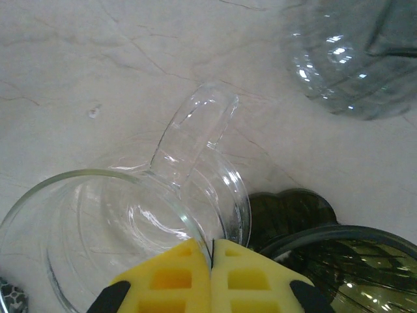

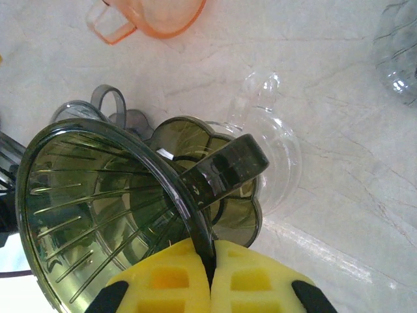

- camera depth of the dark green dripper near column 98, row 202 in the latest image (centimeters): 14.6
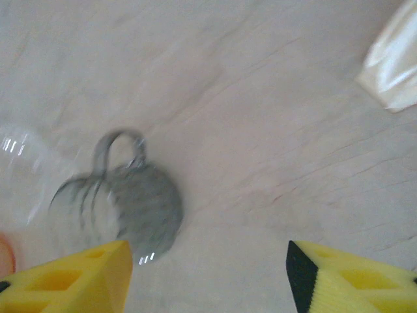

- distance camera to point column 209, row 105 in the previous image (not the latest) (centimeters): 27.3
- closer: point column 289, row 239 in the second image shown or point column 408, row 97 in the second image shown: point column 408, row 97 in the second image shown
